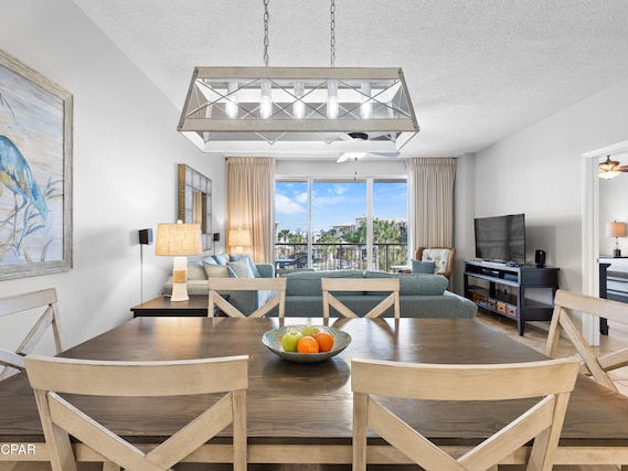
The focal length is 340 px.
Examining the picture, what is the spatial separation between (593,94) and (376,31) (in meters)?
2.65

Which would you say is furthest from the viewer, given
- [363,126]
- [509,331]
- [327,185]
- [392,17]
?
[327,185]

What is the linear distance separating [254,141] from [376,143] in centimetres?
187

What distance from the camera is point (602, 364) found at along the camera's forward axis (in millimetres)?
1300

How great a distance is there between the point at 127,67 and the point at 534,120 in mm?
4570

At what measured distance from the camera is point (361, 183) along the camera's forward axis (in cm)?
668

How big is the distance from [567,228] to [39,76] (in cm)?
489

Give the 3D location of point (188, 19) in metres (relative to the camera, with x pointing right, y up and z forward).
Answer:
(-0.83, 1.42, 2.24)

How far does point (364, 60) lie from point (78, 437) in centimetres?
294

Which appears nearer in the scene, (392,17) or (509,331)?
(392,17)

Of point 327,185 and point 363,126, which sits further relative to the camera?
point 327,185

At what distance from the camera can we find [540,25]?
237 cm

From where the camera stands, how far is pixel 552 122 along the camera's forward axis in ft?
13.6

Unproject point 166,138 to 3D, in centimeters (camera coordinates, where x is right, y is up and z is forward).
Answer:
(-153, 100, 352)

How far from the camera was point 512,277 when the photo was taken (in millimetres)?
4355

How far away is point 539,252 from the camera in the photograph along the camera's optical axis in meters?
4.28

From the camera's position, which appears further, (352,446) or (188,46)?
(188,46)

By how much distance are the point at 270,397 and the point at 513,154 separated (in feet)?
17.2

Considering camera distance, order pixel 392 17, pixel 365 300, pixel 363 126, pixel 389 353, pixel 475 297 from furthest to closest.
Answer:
pixel 475 297
pixel 365 300
pixel 392 17
pixel 363 126
pixel 389 353

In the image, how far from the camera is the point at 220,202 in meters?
5.77

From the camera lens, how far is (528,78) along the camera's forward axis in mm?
3171

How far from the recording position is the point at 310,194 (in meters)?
6.64

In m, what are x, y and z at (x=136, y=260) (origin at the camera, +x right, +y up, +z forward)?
(-1.50, -0.21, 2.88)
